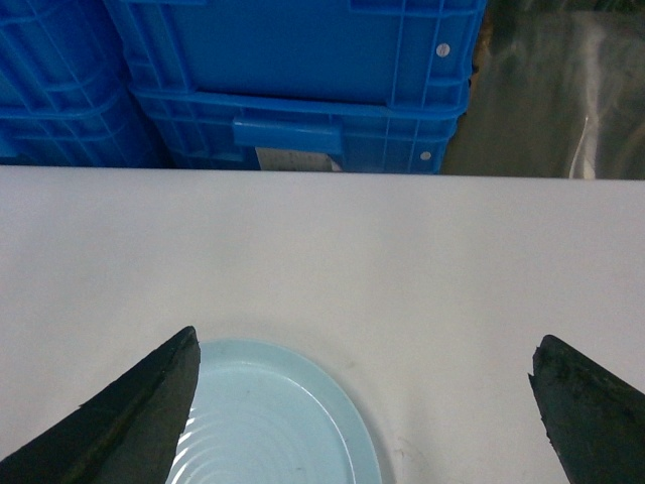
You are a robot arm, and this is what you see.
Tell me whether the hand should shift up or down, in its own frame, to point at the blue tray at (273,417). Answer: down
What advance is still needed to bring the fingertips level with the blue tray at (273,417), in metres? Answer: 0.091
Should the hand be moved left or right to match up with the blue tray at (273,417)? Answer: left
